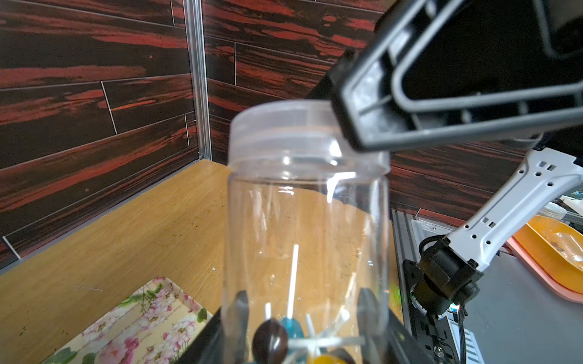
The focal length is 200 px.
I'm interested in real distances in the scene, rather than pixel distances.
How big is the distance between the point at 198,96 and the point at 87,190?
1.275 ft

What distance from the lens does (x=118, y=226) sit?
45.9 cm

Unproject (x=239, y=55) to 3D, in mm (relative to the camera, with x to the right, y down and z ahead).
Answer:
(-178, -361, 607)

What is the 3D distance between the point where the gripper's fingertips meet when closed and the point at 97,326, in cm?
39.6

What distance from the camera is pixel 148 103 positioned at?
21.11 inches

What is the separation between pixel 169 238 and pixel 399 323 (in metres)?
0.511

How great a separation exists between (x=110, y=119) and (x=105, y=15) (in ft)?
0.626

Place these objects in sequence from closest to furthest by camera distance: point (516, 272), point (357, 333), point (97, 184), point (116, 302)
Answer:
point (357, 333), point (116, 302), point (97, 184), point (516, 272)

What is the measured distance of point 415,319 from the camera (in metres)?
0.393

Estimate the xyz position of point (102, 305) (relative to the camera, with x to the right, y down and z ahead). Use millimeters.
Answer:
(-321, 185, 332)

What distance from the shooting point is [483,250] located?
0.323 meters

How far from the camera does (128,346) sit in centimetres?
29.4

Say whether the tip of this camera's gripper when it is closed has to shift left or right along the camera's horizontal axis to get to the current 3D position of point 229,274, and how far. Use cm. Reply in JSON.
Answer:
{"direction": "left", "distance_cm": 2.3}

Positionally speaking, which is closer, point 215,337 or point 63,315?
point 215,337

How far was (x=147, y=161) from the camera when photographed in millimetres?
577

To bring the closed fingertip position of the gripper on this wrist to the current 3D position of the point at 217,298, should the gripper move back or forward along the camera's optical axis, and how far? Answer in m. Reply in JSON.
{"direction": "forward", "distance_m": 0.276}

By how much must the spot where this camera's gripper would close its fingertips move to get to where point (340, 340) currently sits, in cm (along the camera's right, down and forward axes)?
(1.2, -0.9, -3.7)

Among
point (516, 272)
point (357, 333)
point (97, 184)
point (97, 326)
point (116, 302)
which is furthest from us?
point (516, 272)

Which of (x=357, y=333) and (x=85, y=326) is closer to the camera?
(x=357, y=333)

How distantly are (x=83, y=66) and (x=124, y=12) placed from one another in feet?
0.469

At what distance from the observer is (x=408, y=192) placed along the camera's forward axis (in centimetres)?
65.3

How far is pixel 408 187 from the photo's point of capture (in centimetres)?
64.6

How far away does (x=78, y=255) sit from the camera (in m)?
0.392

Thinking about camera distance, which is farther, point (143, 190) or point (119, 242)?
point (143, 190)

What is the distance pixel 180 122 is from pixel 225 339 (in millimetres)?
729

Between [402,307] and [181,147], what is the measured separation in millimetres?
754

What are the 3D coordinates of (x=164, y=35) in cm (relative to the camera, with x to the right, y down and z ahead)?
(-35.2, -36.4, 53.1)
